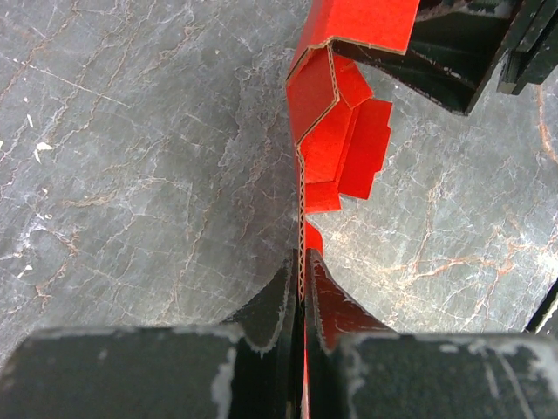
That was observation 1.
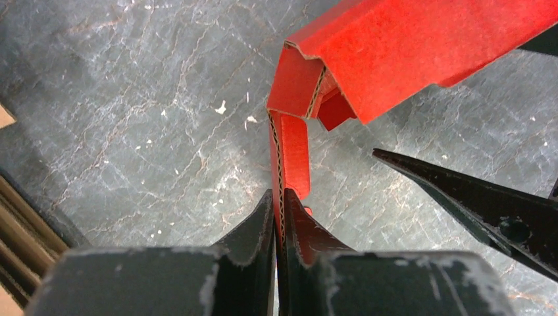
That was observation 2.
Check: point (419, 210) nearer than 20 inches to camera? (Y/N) Y
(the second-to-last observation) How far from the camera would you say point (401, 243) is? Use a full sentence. Point (401, 243) appears at a camera distance of 10.3 inches.
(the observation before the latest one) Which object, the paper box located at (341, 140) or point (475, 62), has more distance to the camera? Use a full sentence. Of the paper box located at (341, 140) and point (475, 62), the camera is farther from the paper box located at (341, 140).
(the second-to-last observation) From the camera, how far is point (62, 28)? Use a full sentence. The camera's distance to point (62, 28) comes out to 9.6 inches.
